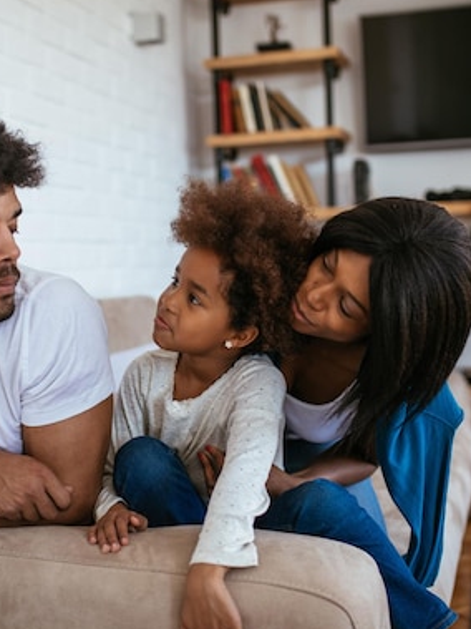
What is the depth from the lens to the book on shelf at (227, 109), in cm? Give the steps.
Opposite edges: (223, 77), (228, 133)
Physical span parallel to the image plane ≈ 23.6 cm
Span in pixels = √((228 - 223)² + (133 - 77)²) = 56 px
Focal length ≈ 940 px
Depth = focal length · physical span / span in pixels = 940 · 23.6 / 56 = 396.1 cm
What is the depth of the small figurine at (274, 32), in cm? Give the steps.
Opposite edges: (272, 13), (272, 51)
Physical span parallel to the image plane ≈ 15.7 cm
Span in pixels = 51 - 13 = 38 px
Depth = focal length · physical span / span in pixels = 940 · 15.7 / 38 = 388.4 cm
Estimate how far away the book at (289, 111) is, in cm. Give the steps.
Opposite edges: (269, 89), (306, 127)
Physical span parallel to the image plane ≈ 22.0 cm
Span in pixels = √((306 - 269)² + (127 - 89)²) = 53 px
Depth = focal length · physical span / span in pixels = 940 · 22.0 / 53 = 390.2 cm
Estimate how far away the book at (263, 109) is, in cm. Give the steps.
Opposite edges: (258, 82), (269, 131)
Physical span parallel to the image plane ≈ 21.0 cm
Span in pixels = √((269 - 258)² + (131 - 82)²) = 50 px
Depth = focal length · physical span / span in pixels = 940 · 21.0 / 50 = 394.8 cm
